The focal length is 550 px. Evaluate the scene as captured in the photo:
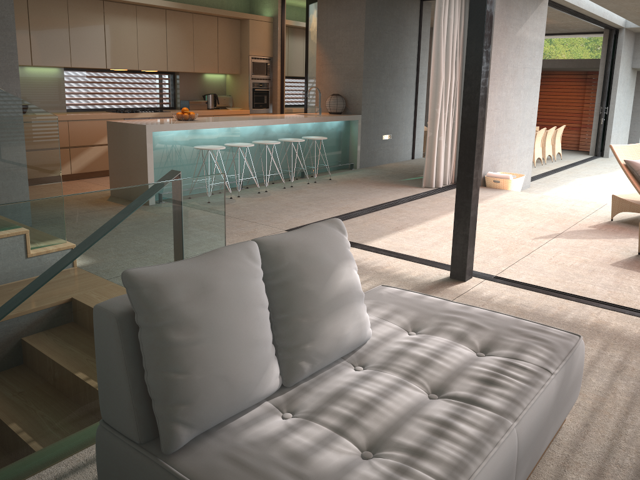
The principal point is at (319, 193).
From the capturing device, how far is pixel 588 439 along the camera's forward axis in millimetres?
2220

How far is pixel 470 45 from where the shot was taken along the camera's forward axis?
3.73 meters

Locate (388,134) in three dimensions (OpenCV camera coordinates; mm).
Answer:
(1229, -1070, 9922)

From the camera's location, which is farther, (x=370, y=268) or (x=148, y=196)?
(x=370, y=268)

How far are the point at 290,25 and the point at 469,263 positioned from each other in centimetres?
784

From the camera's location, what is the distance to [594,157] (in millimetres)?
14223

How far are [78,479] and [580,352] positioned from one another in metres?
1.93

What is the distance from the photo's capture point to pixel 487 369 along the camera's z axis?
1.95 m

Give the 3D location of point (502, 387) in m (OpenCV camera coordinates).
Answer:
(0.60, 0.64, 1.82)

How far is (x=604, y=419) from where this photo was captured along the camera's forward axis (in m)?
2.35

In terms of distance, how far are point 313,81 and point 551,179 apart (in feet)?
16.3

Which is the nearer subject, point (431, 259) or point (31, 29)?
point (431, 259)

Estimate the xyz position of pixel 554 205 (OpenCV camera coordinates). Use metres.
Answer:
(2.90, 0.14, 6.83)

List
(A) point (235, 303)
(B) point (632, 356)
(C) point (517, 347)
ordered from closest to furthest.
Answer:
(A) point (235, 303)
(C) point (517, 347)
(B) point (632, 356)

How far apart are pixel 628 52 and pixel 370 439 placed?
15.8m

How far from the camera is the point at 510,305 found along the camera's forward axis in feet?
11.7

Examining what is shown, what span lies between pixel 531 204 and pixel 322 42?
4.61 meters

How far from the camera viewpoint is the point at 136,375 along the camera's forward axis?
1.54m

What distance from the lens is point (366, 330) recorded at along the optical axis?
2.09 m

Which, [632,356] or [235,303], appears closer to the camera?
[235,303]

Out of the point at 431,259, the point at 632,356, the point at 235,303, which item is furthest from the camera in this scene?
the point at 431,259

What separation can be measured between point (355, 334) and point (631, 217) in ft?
17.8

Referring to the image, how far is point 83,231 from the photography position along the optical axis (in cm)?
196
